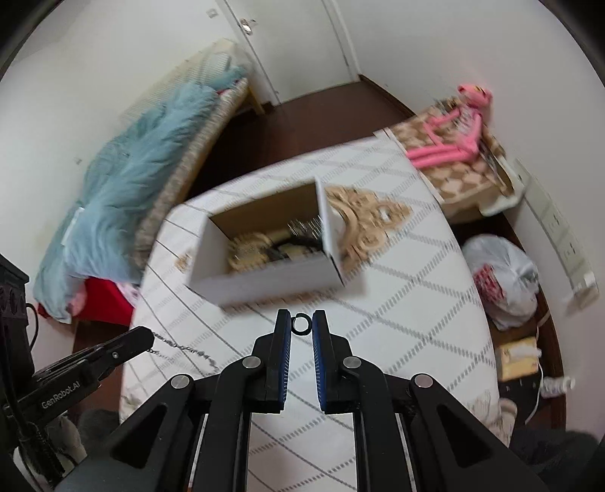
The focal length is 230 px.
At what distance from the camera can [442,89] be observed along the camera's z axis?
63.7cm

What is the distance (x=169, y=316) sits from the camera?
341 millimetres

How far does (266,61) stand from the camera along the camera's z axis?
1.616 metres

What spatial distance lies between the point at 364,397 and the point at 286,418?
19.3 centimetres

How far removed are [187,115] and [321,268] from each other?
3.474 feet

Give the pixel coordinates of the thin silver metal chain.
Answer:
[180,347]

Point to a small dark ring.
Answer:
(301,325)

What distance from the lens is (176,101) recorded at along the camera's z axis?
4.154 ft

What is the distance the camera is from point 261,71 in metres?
1.700

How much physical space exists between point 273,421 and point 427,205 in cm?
33.1

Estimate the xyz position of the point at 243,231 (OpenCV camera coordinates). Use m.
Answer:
(-0.089, -0.040, 0.354)

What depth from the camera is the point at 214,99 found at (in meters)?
1.084

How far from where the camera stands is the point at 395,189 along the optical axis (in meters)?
0.318

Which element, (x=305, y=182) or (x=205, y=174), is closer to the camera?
(x=305, y=182)

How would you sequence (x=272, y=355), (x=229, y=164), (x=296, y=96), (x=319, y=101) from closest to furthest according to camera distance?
(x=272, y=355) → (x=229, y=164) → (x=319, y=101) → (x=296, y=96)

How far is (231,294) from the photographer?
0.277 meters

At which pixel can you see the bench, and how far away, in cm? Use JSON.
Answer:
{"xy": [416, 302], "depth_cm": 22.4}

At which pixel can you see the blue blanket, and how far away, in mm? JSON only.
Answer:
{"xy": [125, 181], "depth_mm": 537}

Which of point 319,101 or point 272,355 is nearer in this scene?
point 272,355

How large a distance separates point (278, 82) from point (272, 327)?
2.391m

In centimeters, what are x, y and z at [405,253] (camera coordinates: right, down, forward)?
(12.5, -0.4, 26.0)

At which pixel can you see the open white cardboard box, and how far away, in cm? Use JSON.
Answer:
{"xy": [264, 282], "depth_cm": 25.1}
